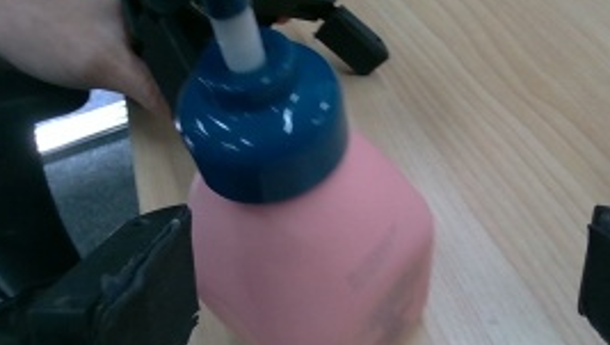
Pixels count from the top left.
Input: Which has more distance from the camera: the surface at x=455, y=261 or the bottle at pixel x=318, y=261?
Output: the surface at x=455, y=261
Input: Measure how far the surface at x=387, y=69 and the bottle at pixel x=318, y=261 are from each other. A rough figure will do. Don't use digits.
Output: twenty-one centimetres
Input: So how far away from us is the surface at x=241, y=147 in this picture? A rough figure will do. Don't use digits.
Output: ten centimetres
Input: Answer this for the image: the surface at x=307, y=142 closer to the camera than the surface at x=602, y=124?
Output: yes
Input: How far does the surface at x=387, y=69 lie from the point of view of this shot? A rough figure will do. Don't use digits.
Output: thirty centimetres
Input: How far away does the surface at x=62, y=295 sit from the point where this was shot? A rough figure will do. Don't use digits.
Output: seven centimetres
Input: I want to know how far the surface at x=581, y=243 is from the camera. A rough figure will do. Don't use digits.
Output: twenty-one centimetres
